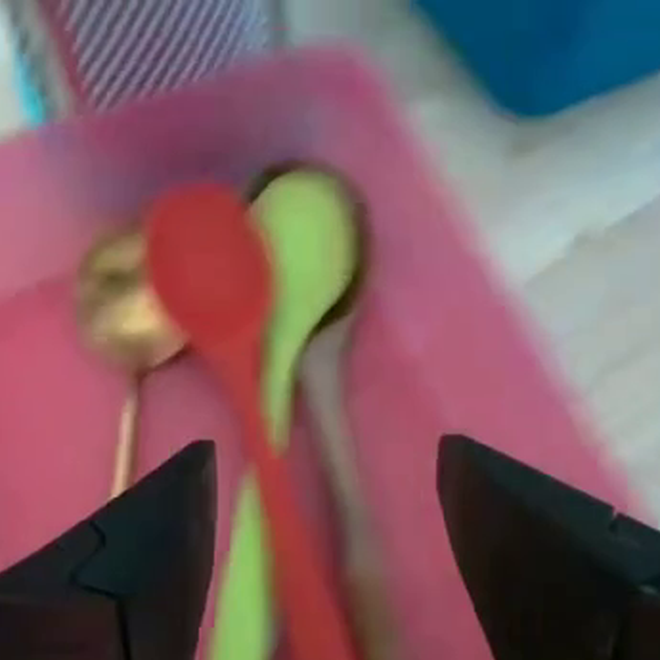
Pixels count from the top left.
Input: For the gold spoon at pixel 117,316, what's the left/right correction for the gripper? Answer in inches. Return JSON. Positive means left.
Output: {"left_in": 2.5}
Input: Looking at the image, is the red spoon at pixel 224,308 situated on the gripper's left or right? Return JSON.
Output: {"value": "left"}
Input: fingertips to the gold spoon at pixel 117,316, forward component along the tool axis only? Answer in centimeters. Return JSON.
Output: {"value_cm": 11.6}
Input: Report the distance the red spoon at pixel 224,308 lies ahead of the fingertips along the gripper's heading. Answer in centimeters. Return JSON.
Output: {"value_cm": 9.9}
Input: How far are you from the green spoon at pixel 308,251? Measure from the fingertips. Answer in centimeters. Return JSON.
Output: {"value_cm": 11.5}
